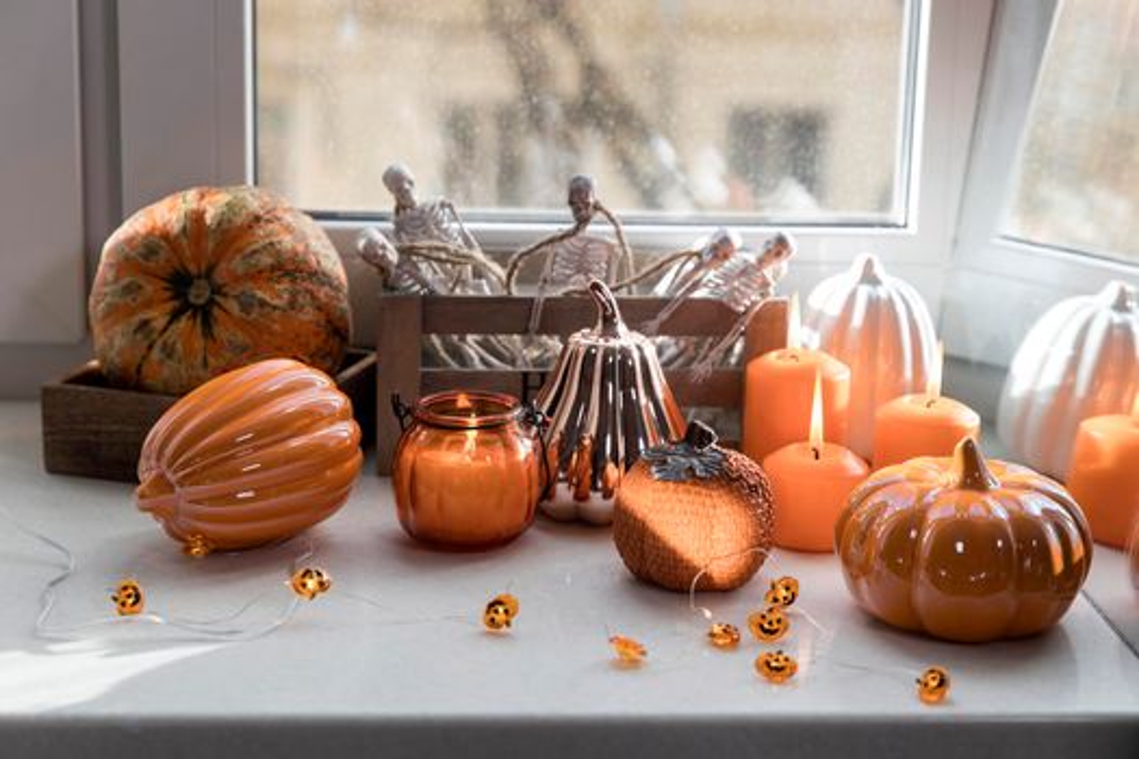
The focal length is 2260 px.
depth of the orange pillar candle seen at (812,486) = 5 ft
the skeleton figurine seen at (434,267) distance from viewpoint = 6 ft
lens-to-surface at (578,471) distance = 5 ft
